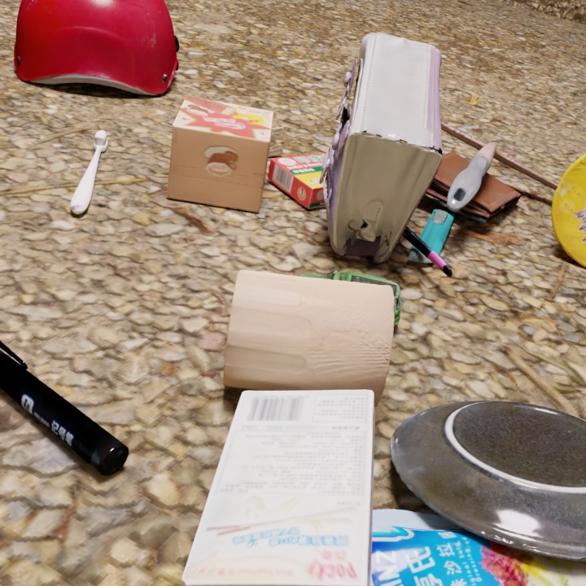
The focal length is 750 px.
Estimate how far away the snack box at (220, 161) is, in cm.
75.4
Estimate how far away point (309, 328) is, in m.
0.481
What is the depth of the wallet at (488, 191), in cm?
85.4
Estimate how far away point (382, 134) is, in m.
0.668
